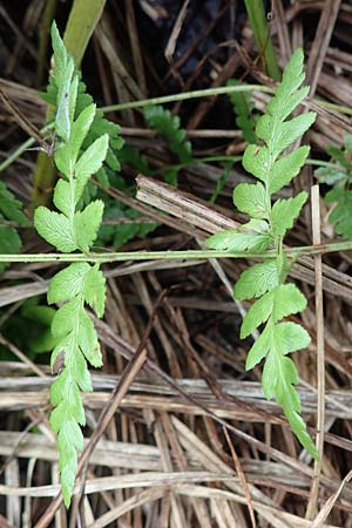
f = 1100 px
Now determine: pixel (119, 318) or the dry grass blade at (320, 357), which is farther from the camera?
pixel (119, 318)
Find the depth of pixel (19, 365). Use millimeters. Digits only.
294
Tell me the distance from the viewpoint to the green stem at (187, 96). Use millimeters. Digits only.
280
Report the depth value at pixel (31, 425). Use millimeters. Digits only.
286
